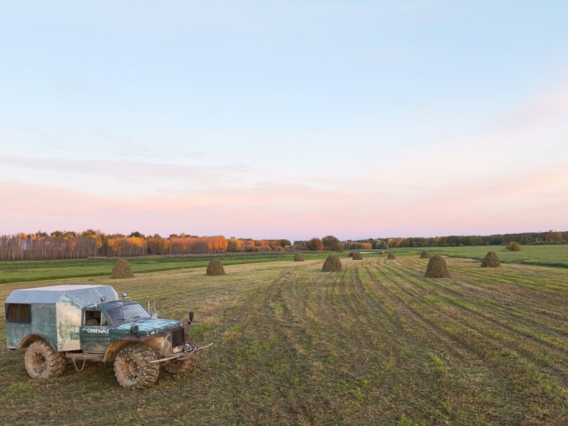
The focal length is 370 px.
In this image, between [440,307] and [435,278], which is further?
[435,278]

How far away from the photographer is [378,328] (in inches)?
584

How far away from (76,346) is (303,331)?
786cm

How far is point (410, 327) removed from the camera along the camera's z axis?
48.2ft

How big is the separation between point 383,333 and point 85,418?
1000cm

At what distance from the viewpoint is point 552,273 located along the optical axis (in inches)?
1347

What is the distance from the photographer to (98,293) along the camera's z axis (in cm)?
1128

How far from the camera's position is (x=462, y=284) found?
2759 centimetres

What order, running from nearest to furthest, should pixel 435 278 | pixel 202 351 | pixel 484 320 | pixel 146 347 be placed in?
1. pixel 146 347
2. pixel 202 351
3. pixel 484 320
4. pixel 435 278

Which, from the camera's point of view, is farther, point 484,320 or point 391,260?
point 391,260

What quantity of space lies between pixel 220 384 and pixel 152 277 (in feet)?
113

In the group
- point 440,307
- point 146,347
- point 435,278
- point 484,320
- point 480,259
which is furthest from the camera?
point 480,259

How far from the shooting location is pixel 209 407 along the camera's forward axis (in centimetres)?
833

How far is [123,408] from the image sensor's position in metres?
8.48

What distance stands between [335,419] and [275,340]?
6416 millimetres

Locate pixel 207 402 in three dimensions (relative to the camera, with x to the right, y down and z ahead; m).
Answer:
(-1.72, 4.35, 8.56)

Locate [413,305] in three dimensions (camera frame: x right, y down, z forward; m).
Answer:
(6.98, 4.99, 19.60)

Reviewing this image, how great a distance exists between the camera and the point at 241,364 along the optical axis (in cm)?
1114

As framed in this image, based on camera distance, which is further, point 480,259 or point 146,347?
point 480,259

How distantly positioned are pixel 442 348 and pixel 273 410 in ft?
21.8

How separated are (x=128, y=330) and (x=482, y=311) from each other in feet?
51.9

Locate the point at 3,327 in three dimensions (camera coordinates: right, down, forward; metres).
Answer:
(-12.69, 5.24, 17.56)

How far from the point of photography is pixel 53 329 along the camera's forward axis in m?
10.3
